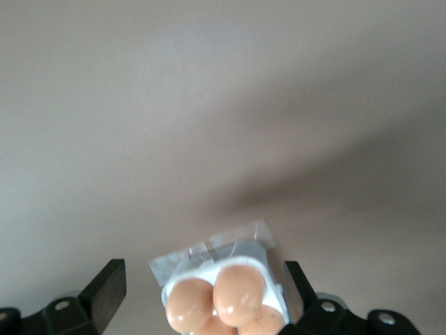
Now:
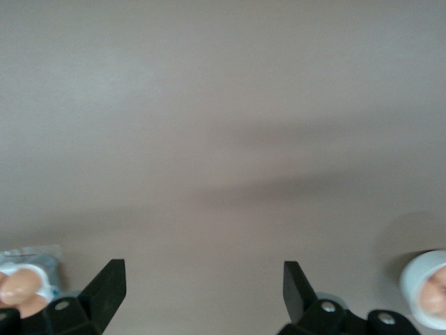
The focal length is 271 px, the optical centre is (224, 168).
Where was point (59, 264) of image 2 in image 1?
[269, 250]
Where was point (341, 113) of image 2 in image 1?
out of view
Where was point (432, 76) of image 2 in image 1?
out of view
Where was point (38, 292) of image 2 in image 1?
[262, 301]
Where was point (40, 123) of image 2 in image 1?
[191, 12]
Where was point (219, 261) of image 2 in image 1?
out of view
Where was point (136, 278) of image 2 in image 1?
[404, 246]
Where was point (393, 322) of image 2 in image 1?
on the gripper
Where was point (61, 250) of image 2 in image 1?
[267, 229]
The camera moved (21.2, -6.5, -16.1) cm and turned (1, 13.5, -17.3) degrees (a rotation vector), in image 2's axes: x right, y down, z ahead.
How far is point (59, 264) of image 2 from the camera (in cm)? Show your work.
Same point in image 1: (269, 250)
Lens distortion: small
With the camera's turn undone = (269, 250) rotated by (-1, -13.5, 17.3) degrees = (178, 255)
Shift in x = 178 − 59 = 119 px
Pixels from centre = 178 − 224 = -46 px
Depth = (focal length × move right − pixels from centre × move ahead) / shift = (271 × 21.2 − (-46) × (-16.1)) / 119 = (5745.2 − 740.6) / 119 = 5004.6 / 119 = 42.1 cm
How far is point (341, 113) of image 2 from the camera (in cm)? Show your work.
Same point in image 1: out of view, so can't triangulate
Estimated depth ≈ 36.4 cm
